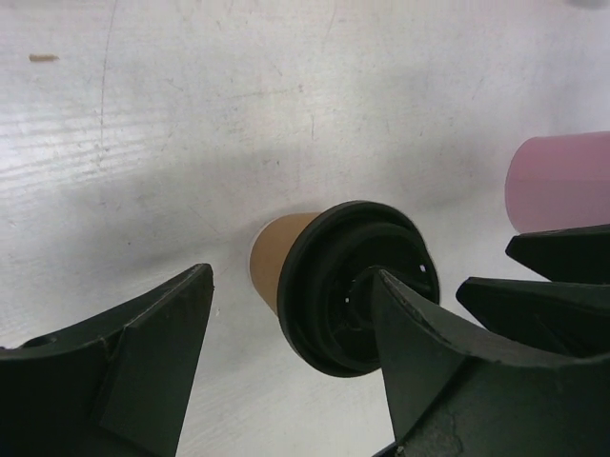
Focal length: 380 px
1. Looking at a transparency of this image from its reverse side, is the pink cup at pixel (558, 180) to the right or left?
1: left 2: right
1
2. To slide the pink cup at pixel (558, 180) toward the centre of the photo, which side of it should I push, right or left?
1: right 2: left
1
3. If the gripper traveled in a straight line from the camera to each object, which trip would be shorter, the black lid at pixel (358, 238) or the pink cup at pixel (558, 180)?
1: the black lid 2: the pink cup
1
